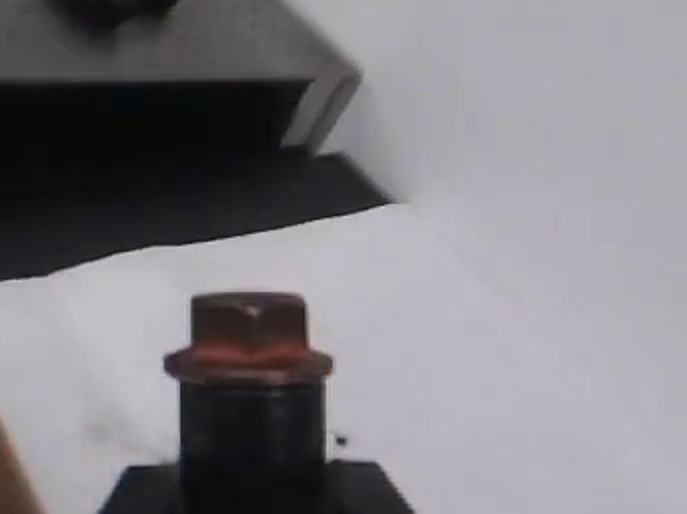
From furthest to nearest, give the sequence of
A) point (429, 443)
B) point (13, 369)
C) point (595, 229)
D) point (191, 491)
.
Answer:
point (595, 229), point (429, 443), point (13, 369), point (191, 491)

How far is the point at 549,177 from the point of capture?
2.298 ft

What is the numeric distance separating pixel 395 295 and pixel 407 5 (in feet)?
0.78

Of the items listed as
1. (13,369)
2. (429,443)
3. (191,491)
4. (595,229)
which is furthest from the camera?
(595,229)

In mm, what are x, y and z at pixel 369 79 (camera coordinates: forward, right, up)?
(785, 20, 140)

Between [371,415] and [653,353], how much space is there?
0.22 meters

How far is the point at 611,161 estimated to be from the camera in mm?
670

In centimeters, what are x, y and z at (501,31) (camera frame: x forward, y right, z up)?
(70.5, 10.9, 15.7)

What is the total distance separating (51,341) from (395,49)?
40.0 centimetres

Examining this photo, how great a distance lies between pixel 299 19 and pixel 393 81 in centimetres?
8.8

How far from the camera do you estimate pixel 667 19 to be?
2.073 ft

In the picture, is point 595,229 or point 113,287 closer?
point 113,287

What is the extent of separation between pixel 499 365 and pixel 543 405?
36mm

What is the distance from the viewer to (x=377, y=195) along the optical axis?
75.4 cm

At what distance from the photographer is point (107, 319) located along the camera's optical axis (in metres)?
0.50

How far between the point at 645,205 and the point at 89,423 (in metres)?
0.39

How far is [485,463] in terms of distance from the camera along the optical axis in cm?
57.6

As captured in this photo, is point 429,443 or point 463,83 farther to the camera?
point 463,83

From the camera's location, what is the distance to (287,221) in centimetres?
66.0

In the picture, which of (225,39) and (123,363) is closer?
(123,363)

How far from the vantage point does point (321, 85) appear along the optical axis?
0.72 metres

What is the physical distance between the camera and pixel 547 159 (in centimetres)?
69.9

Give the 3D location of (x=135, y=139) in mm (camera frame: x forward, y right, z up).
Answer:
(623, -133, 76)
